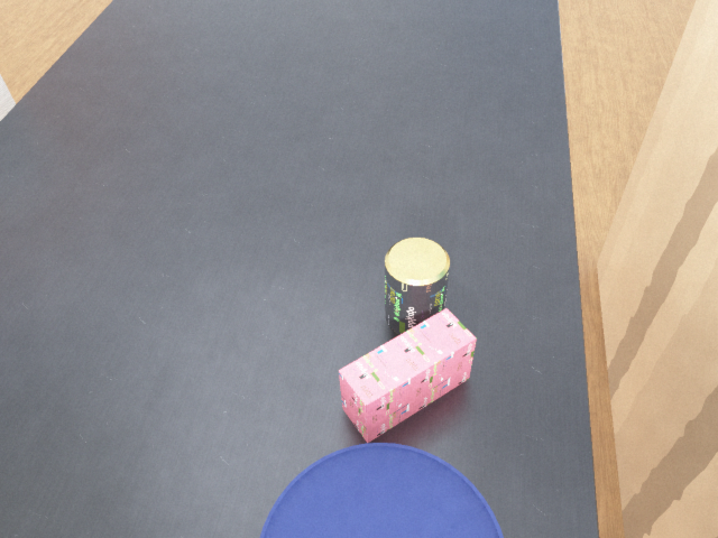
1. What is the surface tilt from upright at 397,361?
90 deg.
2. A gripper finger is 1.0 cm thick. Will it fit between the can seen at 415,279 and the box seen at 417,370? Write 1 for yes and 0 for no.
1
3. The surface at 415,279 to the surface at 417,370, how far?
10.4 cm.
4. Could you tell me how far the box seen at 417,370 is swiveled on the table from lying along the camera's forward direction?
59 deg.
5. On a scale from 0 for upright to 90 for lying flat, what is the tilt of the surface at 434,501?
78 deg.
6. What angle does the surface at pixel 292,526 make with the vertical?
73 deg.
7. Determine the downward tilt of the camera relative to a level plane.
48 deg.
